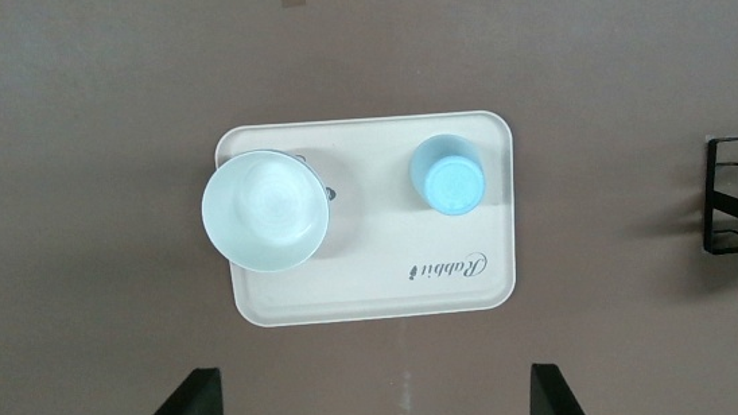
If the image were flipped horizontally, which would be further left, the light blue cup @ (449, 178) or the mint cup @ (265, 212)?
the light blue cup
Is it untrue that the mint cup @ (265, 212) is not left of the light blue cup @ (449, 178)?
yes
